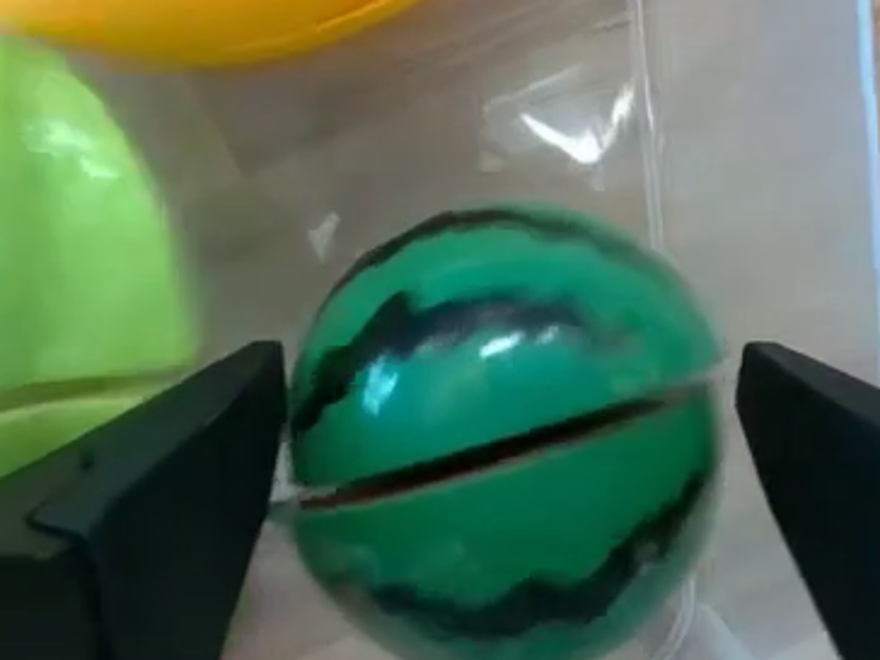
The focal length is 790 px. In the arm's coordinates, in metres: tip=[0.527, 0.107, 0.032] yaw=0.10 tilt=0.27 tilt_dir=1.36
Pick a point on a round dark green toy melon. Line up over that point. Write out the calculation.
Round dark green toy melon: pixel (501, 436)
Where the gripper would land: (530, 383)
Gap right in the picture ~ -0.008 m
Gap up in the picture ~ 0.001 m
Picture right, in the arm's axes = (cos(yaw), sin(yaw)) = (cos(0.10), sin(0.10)) = (0.995, 0.100)
Picture up, in the arm's axes = (-sin(yaw), cos(yaw)) = (-0.100, 0.995)
Move = gap right * picture right + gap up * picture up = -0.008 * (0.995, 0.100) + 0.001 * (-0.100, 0.995) = (-0.008, 0.000) m
Target = tip + move = (0.527, 0.107) + (-0.008, 0.000) = (0.519, 0.107) m
Length of the move = sqrt((-0.008)**2 + 0.000**2) = 0.008 m
Already lined up (within 0.02 m)? 0.008 < 0.02, so yes
